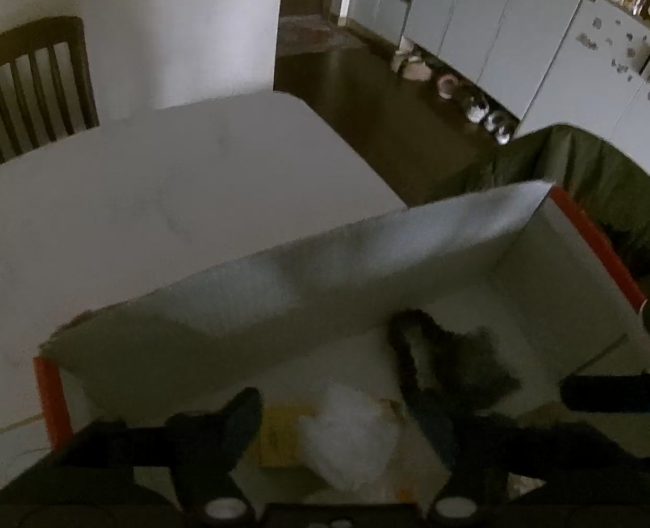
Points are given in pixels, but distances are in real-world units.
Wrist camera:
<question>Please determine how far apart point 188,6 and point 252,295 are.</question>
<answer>approx 102.4 centimeters</answer>
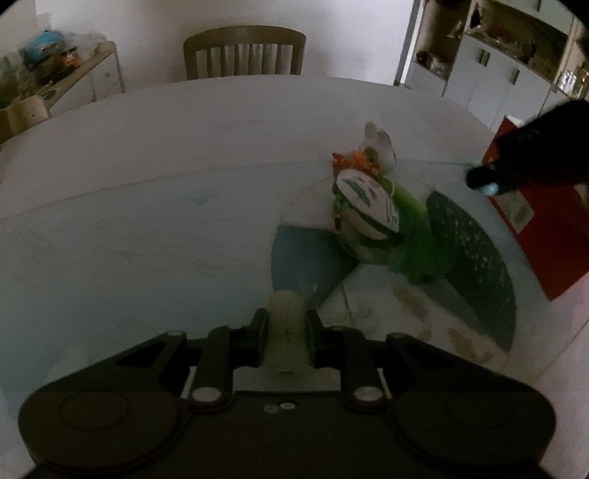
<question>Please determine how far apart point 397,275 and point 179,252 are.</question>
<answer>approx 17.4 centimeters</answer>
